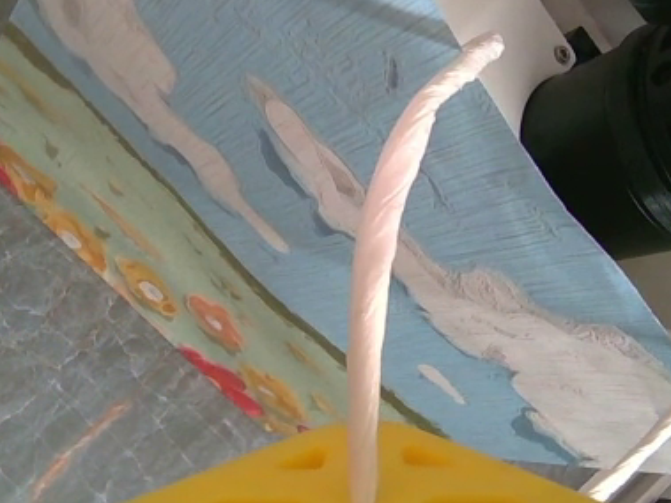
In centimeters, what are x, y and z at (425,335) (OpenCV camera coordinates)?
(2.5, 2.3, 19.2)

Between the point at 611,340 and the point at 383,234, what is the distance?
0.09m

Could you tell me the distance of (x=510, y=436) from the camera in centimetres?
21.0

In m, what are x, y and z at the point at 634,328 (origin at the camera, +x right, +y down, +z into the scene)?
(0.060, 0.015, 0.140)

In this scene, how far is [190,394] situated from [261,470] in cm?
28.7

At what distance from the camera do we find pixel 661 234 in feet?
0.56

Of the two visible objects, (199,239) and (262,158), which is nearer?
(262,158)

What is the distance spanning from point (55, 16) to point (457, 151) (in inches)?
4.38

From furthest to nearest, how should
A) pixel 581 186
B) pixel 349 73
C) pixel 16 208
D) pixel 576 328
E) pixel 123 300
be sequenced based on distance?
1. pixel 123 300
2. pixel 16 208
3. pixel 581 186
4. pixel 576 328
5. pixel 349 73

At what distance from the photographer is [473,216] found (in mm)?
146

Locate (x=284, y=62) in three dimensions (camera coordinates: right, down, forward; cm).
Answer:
(-1.0, -3.8, 13.6)

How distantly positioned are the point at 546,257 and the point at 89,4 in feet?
0.39

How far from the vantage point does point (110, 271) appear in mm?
325

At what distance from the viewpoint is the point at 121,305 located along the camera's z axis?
0.34m

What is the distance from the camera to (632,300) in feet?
0.44

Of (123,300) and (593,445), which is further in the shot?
(123,300)

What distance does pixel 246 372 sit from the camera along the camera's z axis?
31.9cm

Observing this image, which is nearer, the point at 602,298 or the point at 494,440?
the point at 602,298

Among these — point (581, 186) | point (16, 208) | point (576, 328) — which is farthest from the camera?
point (16, 208)

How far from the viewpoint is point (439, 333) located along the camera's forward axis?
0.614 feet

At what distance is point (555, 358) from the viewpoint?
0.17m

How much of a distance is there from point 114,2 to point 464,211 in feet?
0.30

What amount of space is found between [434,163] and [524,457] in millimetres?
115
